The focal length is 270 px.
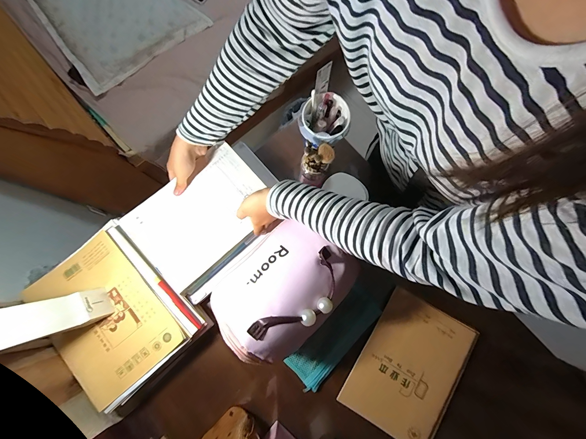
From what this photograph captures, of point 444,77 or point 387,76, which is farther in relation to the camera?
point 387,76

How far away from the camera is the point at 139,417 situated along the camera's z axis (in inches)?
21.30

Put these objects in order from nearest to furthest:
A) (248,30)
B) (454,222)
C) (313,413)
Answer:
(454,222)
(248,30)
(313,413)

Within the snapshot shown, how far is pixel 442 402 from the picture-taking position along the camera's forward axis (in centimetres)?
54.2

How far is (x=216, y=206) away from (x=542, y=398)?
967mm

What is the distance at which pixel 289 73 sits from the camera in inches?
15.86

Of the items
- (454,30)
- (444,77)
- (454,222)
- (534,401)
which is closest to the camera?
(454,30)

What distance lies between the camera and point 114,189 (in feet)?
3.336

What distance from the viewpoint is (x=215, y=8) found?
1073mm

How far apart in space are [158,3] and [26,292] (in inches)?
41.75

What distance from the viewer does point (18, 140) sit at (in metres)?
0.684

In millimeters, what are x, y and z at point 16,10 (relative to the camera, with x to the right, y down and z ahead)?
(-1030, -778, 1020)

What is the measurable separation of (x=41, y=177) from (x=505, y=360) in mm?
1479

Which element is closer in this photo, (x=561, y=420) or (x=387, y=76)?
(x=387, y=76)

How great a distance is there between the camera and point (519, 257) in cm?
18.4

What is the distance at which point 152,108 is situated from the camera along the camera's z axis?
1043 mm

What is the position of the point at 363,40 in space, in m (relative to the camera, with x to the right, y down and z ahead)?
(0.069, -0.176, 0.269)

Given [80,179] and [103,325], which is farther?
[80,179]

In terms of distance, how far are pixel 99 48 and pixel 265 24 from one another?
910 millimetres

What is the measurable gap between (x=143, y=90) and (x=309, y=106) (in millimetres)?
826

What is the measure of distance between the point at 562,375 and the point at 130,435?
104.1 cm

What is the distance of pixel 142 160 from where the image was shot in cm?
102.4

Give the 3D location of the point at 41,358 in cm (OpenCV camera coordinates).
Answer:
(-41.7, 23.0, 45.3)
